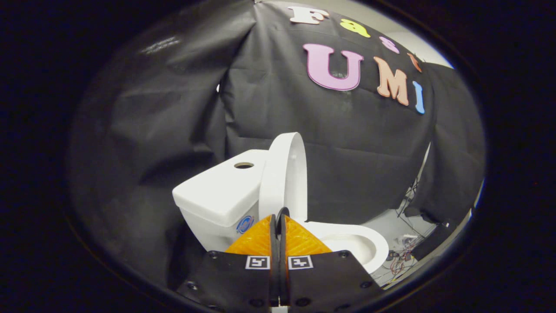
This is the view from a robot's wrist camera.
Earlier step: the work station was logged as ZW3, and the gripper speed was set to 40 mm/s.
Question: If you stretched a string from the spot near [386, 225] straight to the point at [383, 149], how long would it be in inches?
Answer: About 30.1 inches.

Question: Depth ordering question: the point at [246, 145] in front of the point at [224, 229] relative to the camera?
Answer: No.

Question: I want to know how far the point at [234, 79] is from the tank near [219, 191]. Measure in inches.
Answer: About 24.0 inches.

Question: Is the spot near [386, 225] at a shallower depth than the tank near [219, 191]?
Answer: No.

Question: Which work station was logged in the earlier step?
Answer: Station ZW3

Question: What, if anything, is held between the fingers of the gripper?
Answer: The gripper does not appear to be holding anything.

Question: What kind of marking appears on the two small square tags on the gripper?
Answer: Black-and-white fiducial marker patterns

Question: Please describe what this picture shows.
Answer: A fisheye view shows a gripper with orange fingers in front of a white model toilet with its lid raised, against a black cloth backdrop bearing colourful letters.

